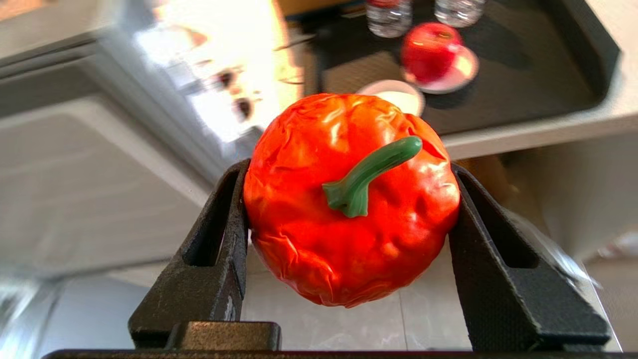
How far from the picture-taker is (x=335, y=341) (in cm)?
113.5

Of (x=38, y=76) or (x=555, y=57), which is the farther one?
(x=555, y=57)

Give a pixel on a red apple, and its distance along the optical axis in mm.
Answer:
[429,50], 448 mm

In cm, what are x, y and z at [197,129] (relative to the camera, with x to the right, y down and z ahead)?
(-11.4, -4.4, 29.7)

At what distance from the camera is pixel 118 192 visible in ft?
1.072

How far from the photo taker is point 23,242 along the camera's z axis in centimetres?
39.4

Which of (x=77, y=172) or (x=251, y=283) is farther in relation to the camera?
(x=251, y=283)

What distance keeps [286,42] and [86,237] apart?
540mm

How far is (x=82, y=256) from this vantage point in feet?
1.474

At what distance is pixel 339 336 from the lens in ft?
3.739

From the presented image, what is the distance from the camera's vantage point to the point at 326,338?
114.7cm

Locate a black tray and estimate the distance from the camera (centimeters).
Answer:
[523, 75], 48.4 centimeters

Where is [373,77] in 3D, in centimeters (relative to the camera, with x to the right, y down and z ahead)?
(9.5, -18.3, 58.9)

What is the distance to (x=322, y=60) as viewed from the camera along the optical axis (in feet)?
2.152

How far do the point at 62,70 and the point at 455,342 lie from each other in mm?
1192

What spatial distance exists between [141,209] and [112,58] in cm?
19.0

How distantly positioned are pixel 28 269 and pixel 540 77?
80.9 cm

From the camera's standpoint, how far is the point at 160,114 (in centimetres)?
26.0

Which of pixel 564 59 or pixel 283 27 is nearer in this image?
pixel 564 59
